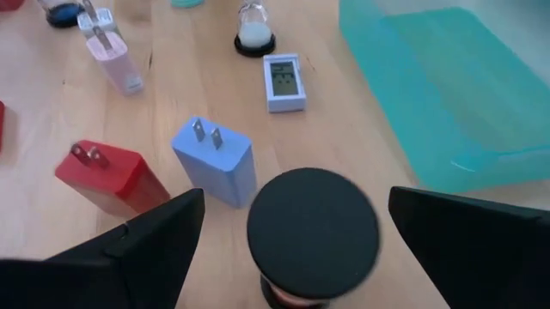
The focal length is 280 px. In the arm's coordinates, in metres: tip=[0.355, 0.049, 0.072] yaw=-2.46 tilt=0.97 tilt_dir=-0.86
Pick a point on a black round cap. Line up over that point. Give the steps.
Black round cap: pixel (313, 225)
Spot straight below the gripper: (301, 201)
Offset right in the image ≈ 0.003 m
Offset up in the image ≈ -0.014 m
Image right, in the arm's axes = (cos(yaw), sin(yaw)) = (cos(-2.46), sin(-2.46)) = (-0.777, -0.630)
Image up, in the arm's axes = (-sin(yaw), cos(yaw)) = (0.630, -0.777)
Move = offset right × image right + offset up × image up = 0.003 × (-0.777, -0.630) + (-0.014) × (0.630, -0.777) = (-0.011, 0.009) m
New position = tip + move = (0.355, 0.049) + (-0.011, 0.009) = (0.344, 0.058) m
Distance to move = √((-0.011)² + 0.009²) = 0.014 m
Lined up to begin with (within 0.02 m)? 0.014 < 0.02, so yes
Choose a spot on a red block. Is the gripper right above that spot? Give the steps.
Red block: pixel (109, 175)
Spot straight below the gripper: (301, 201)
Offset right in the image ≈ -0.107 m
Offset up in the image ≈ 0.033 m
Image right, in the arm's axes = (cos(yaw), sin(yaw)) = (cos(-2.46), sin(-2.46)) = (-0.777, -0.630)
Image up, in the arm's axes = (-sin(yaw), cos(yaw)) = (0.630, -0.777)
Move = offset right × image right + offset up × image up = -0.107 × (-0.777, -0.630) + 0.033 × (0.630, -0.777) = (0.104, 0.042) m
New position = tip + move = (0.355, 0.049) + (0.104, 0.042) = (0.459, 0.091) m
Distance to move = √(0.104² + 0.042²) = 0.112 m
Lined up (within 0.02 m)? 0.112 ≥ 0.02, so no
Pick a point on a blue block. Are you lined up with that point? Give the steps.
Blue block: pixel (215, 160)
Spot straight below the gripper: (301, 201)
Offset right in the image ≈ -0.047 m
Offset up in the image ≈ 0.043 m
Image right, in the arm's axes = (cos(yaw), sin(yaw)) = (cos(-2.46), sin(-2.46)) = (-0.777, -0.630)
Image up, in the arm's axes = (-sin(yaw), cos(yaw)) = (0.630, -0.777)
Move = offset right × image right + offset up × image up = -0.047 × (-0.777, -0.630) + 0.043 × (0.630, -0.777) = (0.064, -0.004) m
New position = tip + move = (0.355, 0.049) + (0.064, -0.004) = (0.419, 0.045) m
Distance to move = √(0.064² + (-0.004)²) = 0.064 m
Lined up (within 0.02 m)? 0.064 ≥ 0.02, so no
